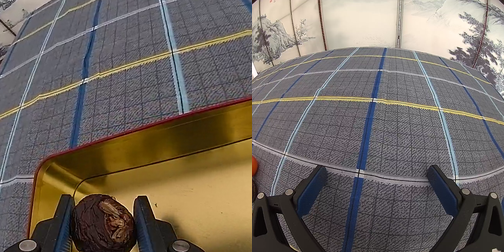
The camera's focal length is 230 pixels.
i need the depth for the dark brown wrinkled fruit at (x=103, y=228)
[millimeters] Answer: Roughly 93 mm
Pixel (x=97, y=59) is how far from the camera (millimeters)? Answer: Roughly 266 mm
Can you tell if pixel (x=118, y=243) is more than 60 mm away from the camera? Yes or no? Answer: Yes
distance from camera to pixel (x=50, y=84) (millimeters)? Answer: Roughly 283 mm
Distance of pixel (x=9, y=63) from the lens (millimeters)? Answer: Roughly 397 mm
